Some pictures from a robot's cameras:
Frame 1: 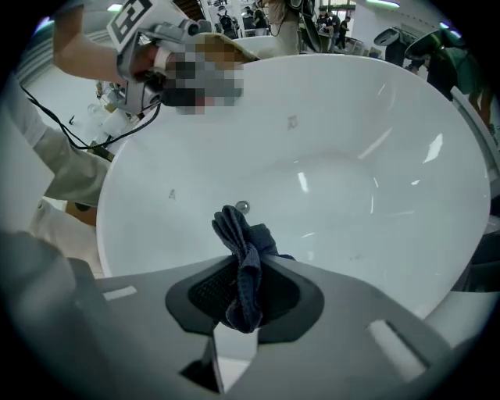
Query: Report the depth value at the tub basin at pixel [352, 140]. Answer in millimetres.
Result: 479
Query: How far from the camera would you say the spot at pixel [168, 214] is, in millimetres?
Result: 329
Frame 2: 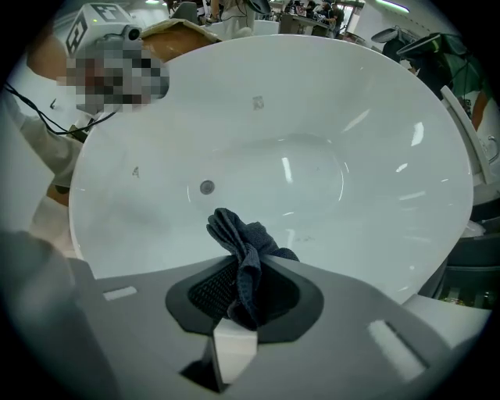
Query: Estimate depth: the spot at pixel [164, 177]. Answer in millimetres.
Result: 410
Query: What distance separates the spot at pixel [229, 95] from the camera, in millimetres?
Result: 349
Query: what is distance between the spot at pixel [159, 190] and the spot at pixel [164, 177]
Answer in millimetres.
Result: 61
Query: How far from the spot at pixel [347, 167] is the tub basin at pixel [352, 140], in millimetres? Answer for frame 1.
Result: 151
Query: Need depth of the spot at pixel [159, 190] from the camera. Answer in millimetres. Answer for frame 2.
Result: 384
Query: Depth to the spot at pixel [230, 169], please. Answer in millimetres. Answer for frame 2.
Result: 543
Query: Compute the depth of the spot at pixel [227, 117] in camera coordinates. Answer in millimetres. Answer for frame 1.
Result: 345
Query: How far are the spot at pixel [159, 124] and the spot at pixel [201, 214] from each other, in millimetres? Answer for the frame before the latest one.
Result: 332
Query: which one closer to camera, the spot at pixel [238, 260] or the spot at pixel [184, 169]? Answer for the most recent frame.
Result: spot at pixel [238, 260]
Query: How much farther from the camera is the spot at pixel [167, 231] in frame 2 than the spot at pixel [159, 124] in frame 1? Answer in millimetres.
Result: 113
